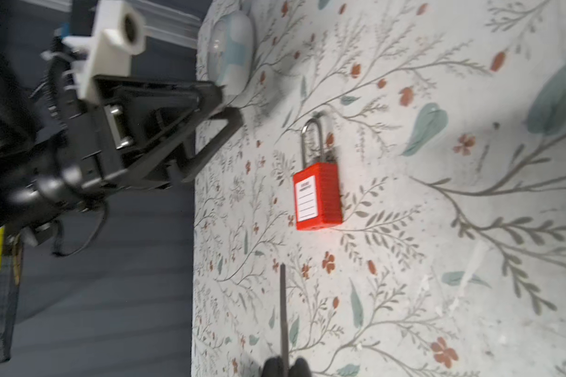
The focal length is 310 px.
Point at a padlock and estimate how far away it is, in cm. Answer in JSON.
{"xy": [317, 189], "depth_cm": 23.6}
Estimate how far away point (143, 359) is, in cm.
63.7
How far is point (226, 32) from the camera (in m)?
0.390
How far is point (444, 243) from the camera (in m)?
0.167
